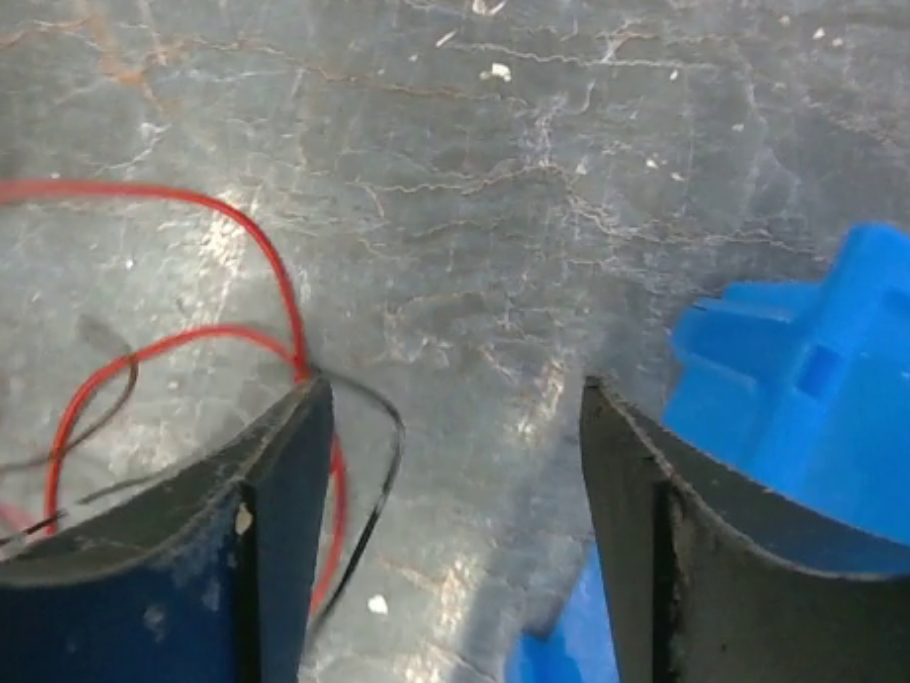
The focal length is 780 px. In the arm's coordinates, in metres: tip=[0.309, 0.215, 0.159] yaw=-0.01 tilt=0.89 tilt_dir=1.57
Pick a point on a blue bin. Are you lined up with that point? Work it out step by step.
Blue bin: at (907, 394)
Spot straight below the gripper: (459, 357)
Gap right in the image: about 0.166 m
Gap up in the image: about -0.015 m
Image right, in the arm's axes = (cos(yaw), sin(yaw)) = (cos(-0.01), sin(-0.01)) = (1.000, -0.010)
Image up, in the arm's axes = (-sin(yaw), cos(yaw)) = (0.010, 1.000)
Move = gap right * image right + gap up * image up = 0.166 * (1.000, -0.010) + (-0.015) * (0.010, 1.000) = (0.166, -0.017) m
Target = tip + move = (0.309, 0.215) + (0.166, -0.017) = (0.475, 0.198) m
Distance to move = sqrt(0.166^2 + (-0.017)^2) = 0.167 m
Lined up (within 0.02 m)? 0.167 >= 0.02, so no
